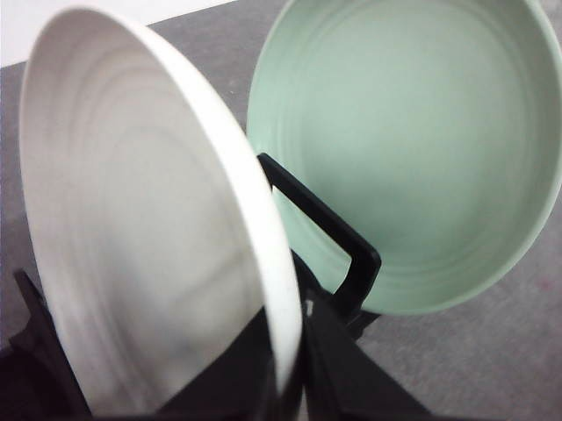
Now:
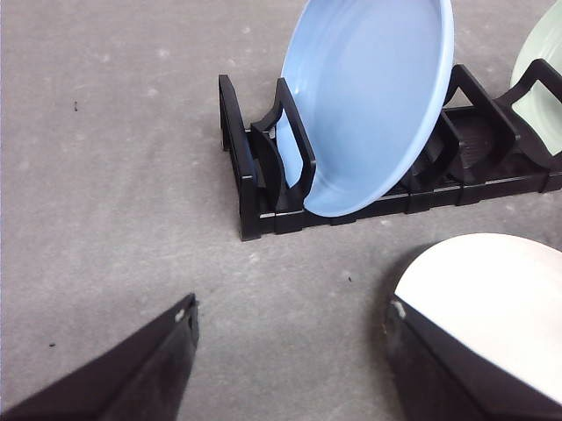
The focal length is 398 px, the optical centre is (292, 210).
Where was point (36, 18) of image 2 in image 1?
out of view
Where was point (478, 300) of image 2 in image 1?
out of view
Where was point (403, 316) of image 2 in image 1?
on the gripper
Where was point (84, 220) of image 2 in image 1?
out of view
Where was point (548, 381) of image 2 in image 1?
out of view
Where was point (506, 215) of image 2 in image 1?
out of view
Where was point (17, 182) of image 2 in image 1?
out of view
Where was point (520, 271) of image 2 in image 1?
out of view
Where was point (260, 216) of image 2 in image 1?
out of view
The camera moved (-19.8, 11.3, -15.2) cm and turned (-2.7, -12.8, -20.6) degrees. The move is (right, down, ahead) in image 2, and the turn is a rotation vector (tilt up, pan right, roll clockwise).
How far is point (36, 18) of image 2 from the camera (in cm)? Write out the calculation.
Same point in image 1: out of view, so can't triangulate
Depth by eye ≈ 50.4 cm
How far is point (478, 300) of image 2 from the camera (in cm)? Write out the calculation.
Same point in image 1: out of view, so can't triangulate
Depth by eye ≈ 32.1 cm
